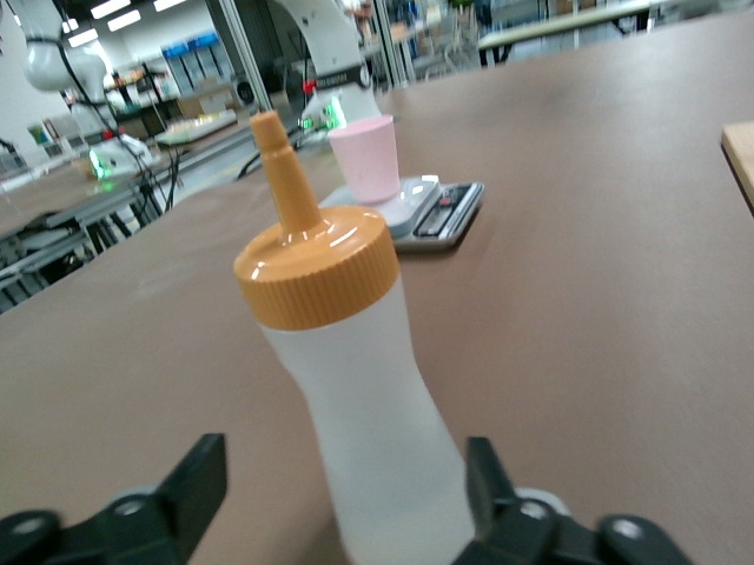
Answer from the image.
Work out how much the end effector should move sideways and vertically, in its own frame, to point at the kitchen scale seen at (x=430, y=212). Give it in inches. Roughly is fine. Move the gripper 3in right and 4in up.
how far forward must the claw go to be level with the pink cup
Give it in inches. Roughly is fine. 14in more.
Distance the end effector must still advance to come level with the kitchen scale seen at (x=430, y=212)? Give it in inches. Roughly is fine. Around 14in forward.
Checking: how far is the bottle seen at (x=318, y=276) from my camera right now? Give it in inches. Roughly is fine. That's 5in.
